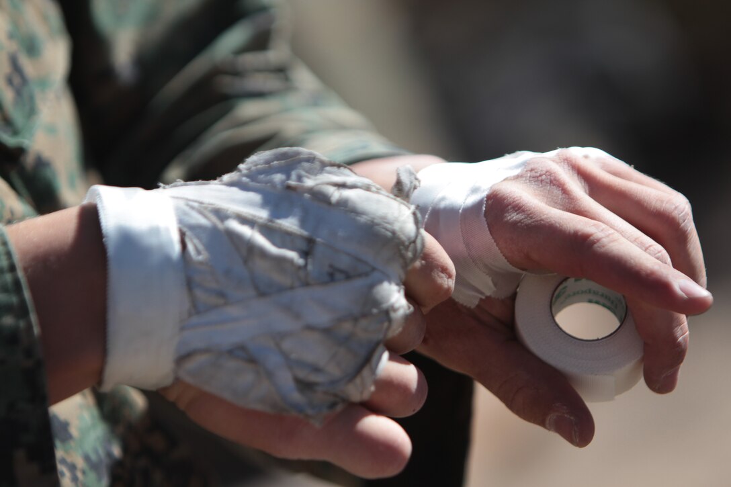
[request] Width across the white fabric strip @ (141,285), please.
[reply] 28 mm.
[request] What's your best estimate of how long the white fabric strip @ (141,285) is?
[reply] 73 mm.
[request] What's the distance from my viewpoint to the white fabric strip @ (141,285)?
[reply] 401 mm.
